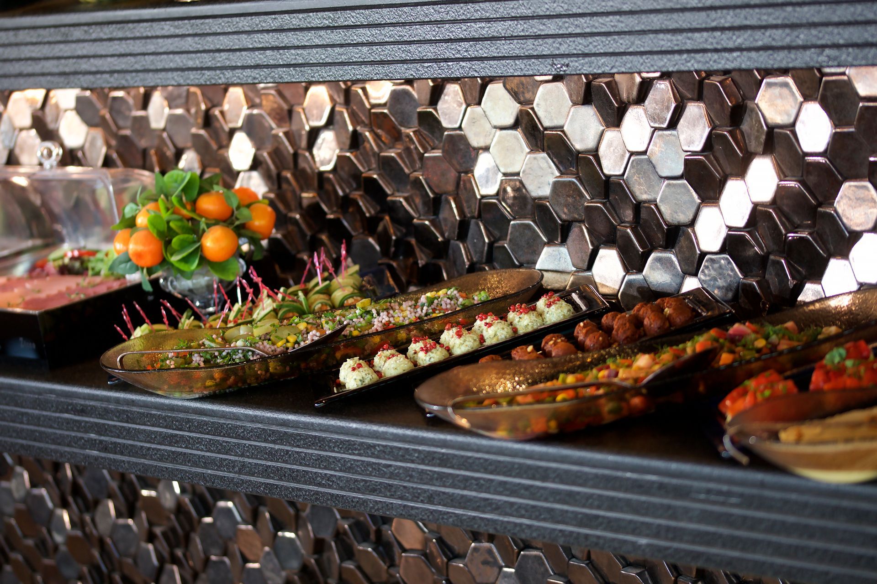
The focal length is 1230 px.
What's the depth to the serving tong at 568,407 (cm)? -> It's roughly 114.2 centimetres from the lens.
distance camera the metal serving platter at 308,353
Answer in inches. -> 52.8 inches, roughly.
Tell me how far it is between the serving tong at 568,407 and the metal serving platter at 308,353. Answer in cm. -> 33.1 centimetres
